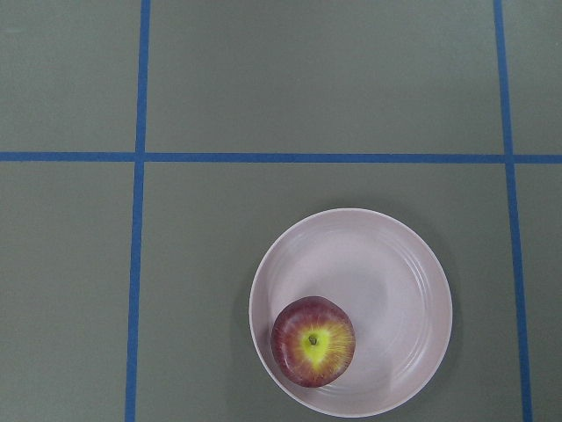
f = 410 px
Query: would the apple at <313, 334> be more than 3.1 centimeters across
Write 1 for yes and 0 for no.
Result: 1
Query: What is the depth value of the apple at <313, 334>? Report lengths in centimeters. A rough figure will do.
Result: about 35 centimeters
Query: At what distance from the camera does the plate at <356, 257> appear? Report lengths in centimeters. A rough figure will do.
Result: about 43 centimeters
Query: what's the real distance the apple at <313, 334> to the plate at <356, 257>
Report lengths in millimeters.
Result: about 107 millimeters
